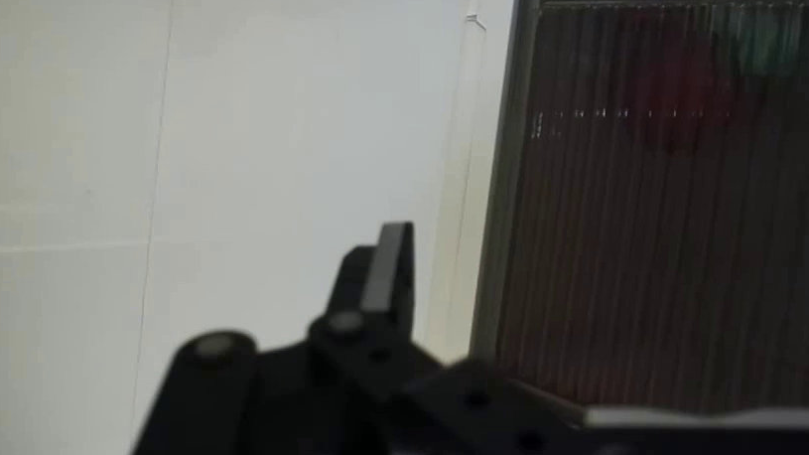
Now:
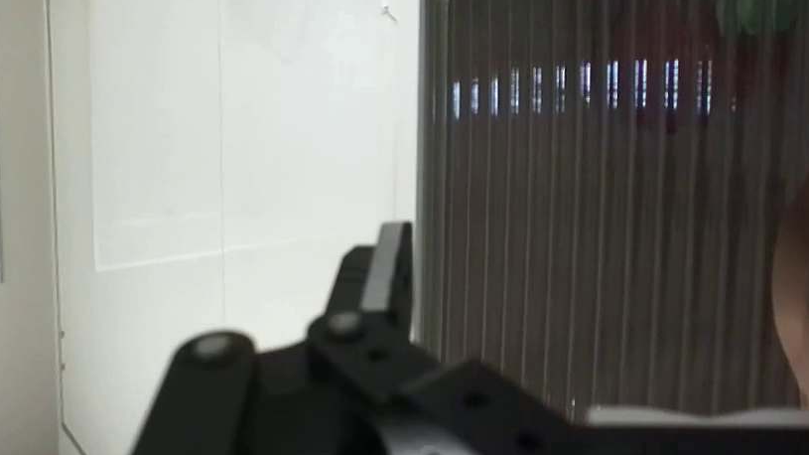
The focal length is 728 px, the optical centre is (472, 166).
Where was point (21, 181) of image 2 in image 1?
out of view
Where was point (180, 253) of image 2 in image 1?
[97, 239]
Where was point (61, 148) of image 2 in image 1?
out of view
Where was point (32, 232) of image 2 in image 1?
out of view
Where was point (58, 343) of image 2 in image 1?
out of view
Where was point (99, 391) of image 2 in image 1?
out of view
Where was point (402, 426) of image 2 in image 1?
on the gripper
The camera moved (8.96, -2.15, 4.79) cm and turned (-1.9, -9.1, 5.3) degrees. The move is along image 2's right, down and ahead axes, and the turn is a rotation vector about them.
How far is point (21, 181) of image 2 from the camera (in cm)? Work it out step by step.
In image 1: out of view, so can't triangulate
Depth by eye ~ 184.1 cm
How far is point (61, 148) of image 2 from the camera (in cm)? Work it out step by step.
In image 1: out of view, so can't triangulate
Depth by eye ~ 180.6 cm
